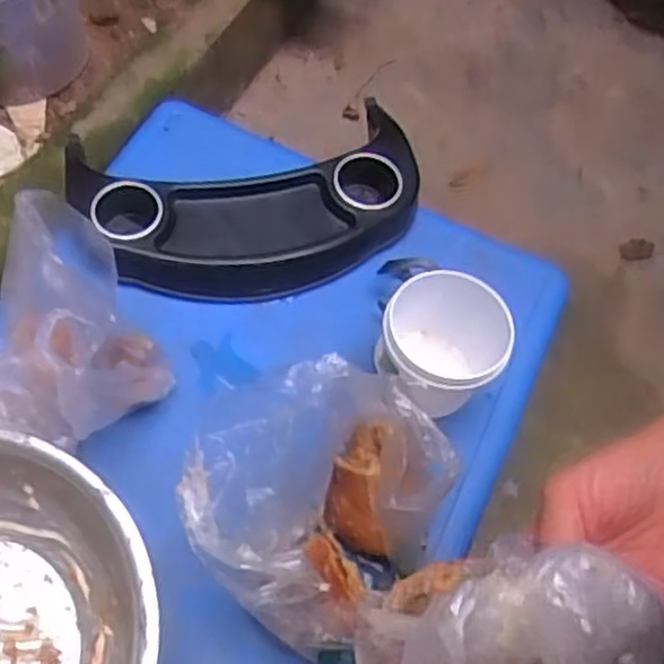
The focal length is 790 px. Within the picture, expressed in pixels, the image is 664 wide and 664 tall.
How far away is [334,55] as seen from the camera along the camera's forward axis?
60.09 inches

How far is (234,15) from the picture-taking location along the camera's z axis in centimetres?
139.5

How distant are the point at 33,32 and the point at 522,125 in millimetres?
959

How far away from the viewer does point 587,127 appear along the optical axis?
1589 millimetres

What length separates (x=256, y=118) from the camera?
152.9cm

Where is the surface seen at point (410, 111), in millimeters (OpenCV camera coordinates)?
(153, -444, 1604)

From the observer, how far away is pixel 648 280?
151.8cm

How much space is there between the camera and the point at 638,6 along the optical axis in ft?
5.279

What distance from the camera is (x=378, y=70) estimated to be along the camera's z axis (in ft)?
5.117

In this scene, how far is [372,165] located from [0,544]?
1.938ft

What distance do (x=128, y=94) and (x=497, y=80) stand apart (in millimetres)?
742

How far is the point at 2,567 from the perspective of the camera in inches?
29.52

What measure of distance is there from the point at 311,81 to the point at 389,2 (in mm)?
202

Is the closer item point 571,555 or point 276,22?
point 571,555

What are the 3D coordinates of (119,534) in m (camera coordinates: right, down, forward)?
(-0.190, 0.180, 0.695)

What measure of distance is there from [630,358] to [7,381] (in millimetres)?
1100

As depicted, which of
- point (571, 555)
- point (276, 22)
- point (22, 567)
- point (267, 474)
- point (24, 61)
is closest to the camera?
point (571, 555)

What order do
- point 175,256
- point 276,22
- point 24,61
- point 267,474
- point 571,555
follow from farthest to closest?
point 276,22
point 24,61
point 175,256
point 267,474
point 571,555

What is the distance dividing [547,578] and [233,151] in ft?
2.300

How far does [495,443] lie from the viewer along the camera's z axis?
893mm

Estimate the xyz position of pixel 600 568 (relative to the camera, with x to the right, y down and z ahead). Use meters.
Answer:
(0.116, 0.104, 0.373)

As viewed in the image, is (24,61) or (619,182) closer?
(24,61)

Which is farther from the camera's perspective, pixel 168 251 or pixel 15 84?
pixel 15 84
